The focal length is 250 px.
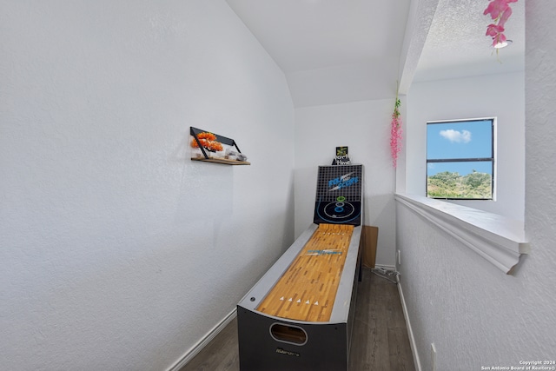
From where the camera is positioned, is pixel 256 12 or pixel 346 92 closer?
pixel 256 12

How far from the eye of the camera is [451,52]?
3129 mm

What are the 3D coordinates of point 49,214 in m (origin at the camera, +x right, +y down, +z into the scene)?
(-0.90, 0.11, 0.99)

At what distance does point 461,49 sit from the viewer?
3057mm

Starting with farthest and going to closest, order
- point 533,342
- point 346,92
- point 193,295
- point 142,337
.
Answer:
1. point 346,92
2. point 193,295
3. point 142,337
4. point 533,342

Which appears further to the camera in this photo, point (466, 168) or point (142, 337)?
point (466, 168)

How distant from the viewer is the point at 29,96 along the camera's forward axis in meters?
0.93

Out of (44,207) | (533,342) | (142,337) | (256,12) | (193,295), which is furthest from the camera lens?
(256,12)

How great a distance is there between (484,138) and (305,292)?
4.02m

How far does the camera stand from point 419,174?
4133 mm

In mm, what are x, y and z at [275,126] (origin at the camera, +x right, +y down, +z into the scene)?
(-29, -780, 3293)

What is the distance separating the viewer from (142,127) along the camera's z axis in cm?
138

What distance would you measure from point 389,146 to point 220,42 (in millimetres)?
2630

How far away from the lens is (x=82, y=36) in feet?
3.61

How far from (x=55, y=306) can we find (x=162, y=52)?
1.41m

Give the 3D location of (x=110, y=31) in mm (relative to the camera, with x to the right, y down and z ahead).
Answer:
(-818, -752, 1221)

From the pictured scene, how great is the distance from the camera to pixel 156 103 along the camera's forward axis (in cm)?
148

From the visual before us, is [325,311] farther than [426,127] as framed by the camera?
No

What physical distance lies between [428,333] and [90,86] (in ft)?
7.06

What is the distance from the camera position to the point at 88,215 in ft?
3.67

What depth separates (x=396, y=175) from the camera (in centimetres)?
350

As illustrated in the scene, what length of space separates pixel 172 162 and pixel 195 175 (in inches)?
8.8

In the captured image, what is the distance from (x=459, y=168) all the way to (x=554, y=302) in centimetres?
435
